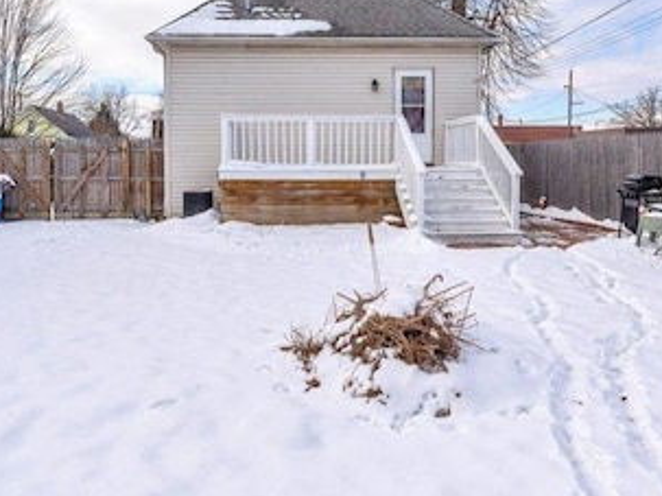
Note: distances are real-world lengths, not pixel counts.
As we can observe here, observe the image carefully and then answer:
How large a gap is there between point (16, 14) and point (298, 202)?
1898 cm

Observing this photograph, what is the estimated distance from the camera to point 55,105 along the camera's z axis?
110ft

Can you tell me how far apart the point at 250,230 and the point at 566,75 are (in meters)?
37.0

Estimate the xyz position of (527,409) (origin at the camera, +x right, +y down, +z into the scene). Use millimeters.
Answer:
(1086, 874, 3225)

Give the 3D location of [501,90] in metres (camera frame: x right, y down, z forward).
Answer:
(5.60, -5.29, 17.54)

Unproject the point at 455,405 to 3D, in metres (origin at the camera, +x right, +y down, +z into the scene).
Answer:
(0.70, 0.87, 3.25)

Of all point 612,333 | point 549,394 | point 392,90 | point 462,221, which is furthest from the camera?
point 392,90

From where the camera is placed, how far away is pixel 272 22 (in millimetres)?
10307

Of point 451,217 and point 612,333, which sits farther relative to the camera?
point 451,217

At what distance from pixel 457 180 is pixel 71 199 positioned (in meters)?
8.81

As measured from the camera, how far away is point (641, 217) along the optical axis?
302 inches

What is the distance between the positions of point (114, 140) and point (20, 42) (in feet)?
43.0

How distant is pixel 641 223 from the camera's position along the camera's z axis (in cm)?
764

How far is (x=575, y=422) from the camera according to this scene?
309 centimetres

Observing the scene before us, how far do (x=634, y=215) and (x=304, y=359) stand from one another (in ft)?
24.1

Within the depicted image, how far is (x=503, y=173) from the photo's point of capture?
868 centimetres

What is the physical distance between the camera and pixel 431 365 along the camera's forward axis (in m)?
3.44

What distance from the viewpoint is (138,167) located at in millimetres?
12360

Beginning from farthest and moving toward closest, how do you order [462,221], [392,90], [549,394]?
1. [392,90]
2. [462,221]
3. [549,394]

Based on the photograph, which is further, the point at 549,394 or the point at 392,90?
the point at 392,90

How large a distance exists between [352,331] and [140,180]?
10.1 metres

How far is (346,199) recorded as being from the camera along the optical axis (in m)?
9.33

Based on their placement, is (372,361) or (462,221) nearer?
(372,361)
